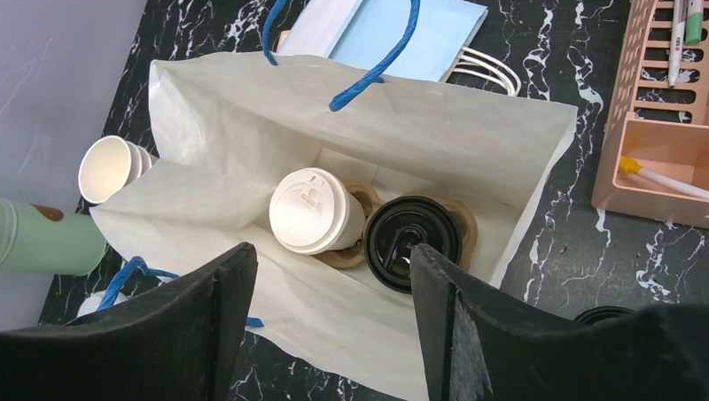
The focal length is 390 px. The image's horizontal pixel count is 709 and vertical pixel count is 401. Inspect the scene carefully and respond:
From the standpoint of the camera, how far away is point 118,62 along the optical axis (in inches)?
28.87

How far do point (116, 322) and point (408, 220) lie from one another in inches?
11.24

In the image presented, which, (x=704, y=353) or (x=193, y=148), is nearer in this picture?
(x=704, y=353)

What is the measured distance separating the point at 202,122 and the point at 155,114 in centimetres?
3.9

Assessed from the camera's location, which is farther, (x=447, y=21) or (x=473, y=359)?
(x=447, y=21)

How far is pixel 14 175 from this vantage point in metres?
0.630

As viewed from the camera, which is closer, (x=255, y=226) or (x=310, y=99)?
(x=310, y=99)

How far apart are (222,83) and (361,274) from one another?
0.252 meters

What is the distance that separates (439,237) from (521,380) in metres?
0.278

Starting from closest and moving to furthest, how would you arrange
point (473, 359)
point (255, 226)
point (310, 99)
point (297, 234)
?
point (473, 359) → point (310, 99) → point (297, 234) → point (255, 226)

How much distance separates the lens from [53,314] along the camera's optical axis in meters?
0.655

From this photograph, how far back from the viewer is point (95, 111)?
0.728m

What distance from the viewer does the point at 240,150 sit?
0.351 meters

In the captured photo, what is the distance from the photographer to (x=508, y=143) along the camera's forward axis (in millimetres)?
236

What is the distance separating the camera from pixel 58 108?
673mm

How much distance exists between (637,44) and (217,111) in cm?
40.1

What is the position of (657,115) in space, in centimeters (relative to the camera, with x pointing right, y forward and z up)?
(32.1, 40.7, 9.0)

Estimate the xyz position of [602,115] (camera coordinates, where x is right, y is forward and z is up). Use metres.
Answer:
(0.274, 0.426, 0.094)

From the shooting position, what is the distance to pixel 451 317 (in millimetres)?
92

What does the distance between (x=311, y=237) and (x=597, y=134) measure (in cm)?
33.2

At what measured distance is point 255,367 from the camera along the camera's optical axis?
50.1 cm

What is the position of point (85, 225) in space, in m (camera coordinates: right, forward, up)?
(-0.445, 0.624, -0.041)

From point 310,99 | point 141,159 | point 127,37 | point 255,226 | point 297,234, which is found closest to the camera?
point 310,99
